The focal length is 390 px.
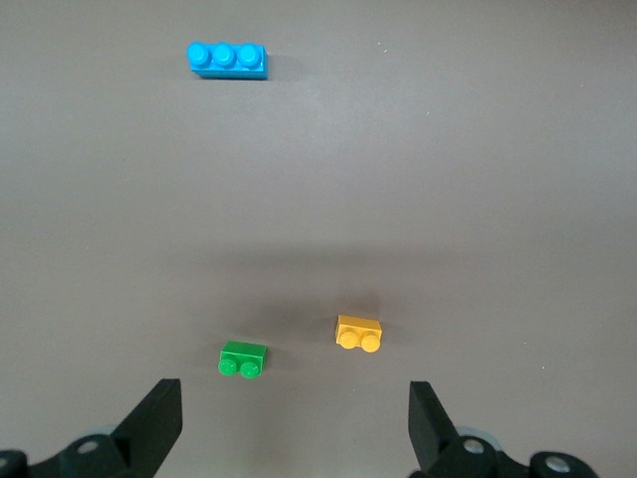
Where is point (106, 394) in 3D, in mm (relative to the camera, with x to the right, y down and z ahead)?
(-347, 243, 615)

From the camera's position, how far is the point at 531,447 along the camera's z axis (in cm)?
63.2

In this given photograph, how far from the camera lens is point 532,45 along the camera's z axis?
0.517 meters

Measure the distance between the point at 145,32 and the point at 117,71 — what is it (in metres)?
0.065

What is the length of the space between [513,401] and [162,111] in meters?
0.692

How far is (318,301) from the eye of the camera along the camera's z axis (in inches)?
22.99

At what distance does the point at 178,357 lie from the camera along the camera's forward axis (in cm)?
60.2

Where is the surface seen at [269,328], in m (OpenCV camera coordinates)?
(-0.080, 0.130, 0.593)

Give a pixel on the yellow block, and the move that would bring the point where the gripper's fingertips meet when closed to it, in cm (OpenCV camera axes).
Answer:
[358, 332], offset (6.4, 6.6, 39.2)

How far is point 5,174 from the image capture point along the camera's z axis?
1.798ft

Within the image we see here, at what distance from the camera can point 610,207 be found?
1.822 ft

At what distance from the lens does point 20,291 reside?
58.1cm

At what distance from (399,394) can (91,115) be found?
61.9 cm

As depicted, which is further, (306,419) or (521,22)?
(306,419)

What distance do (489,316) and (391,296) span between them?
15.4 centimetres

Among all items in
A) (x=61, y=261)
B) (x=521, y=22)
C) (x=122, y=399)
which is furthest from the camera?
(x=122, y=399)

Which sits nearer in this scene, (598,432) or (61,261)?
(61,261)

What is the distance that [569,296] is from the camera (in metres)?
0.581
